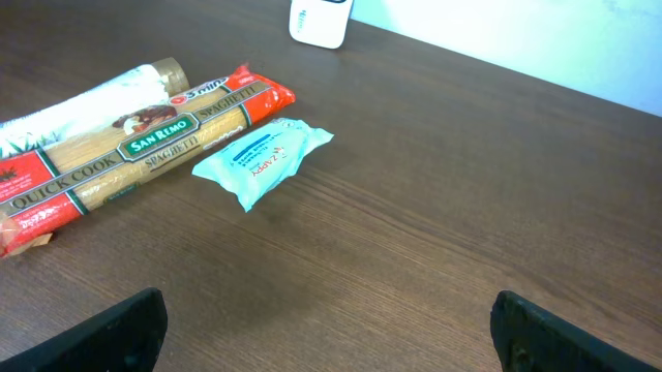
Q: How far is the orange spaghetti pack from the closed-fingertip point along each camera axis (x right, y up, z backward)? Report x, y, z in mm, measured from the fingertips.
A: (-230, 39, -191)
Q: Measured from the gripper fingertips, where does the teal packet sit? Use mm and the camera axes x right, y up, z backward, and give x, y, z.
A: (-66, 58, -230)
